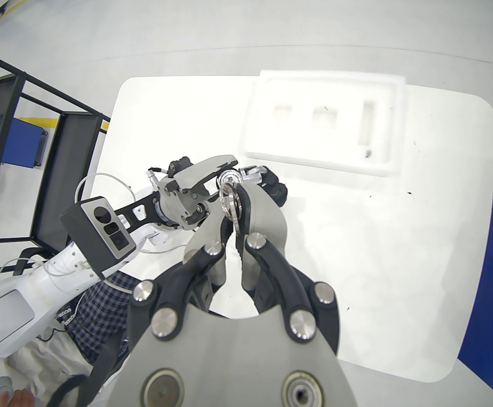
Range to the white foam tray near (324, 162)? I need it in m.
0.385
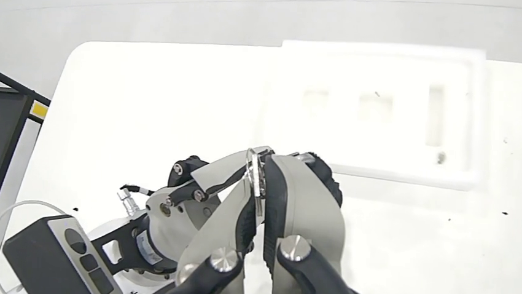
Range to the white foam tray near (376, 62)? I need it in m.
0.451
